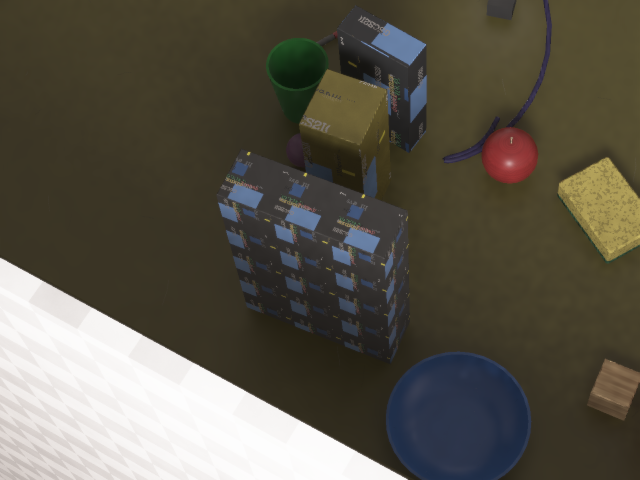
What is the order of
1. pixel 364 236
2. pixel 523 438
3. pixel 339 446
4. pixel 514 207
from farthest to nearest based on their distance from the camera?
1. pixel 514 207
2. pixel 523 438
3. pixel 364 236
4. pixel 339 446

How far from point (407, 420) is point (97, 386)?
0.411m

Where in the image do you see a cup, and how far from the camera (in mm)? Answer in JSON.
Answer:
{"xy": [296, 72], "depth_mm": 1709}

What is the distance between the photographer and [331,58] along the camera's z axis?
1.756 m

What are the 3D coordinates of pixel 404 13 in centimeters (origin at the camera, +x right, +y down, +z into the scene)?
(10.3, -27.6, 177.7)

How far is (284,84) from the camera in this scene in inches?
67.42

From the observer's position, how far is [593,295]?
1600 mm

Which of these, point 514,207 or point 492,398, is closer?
point 492,398

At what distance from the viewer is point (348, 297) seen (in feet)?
4.792

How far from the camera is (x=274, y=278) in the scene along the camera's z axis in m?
1.504

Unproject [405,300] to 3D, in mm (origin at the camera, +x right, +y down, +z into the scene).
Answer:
(89, 63, 1524)

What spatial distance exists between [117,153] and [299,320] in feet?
1.039

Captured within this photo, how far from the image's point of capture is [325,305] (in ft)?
4.949

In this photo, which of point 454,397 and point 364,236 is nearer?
point 364,236

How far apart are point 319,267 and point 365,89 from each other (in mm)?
202

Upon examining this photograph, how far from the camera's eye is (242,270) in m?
1.525

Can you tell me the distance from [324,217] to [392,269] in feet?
0.289

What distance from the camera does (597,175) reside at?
5.348ft
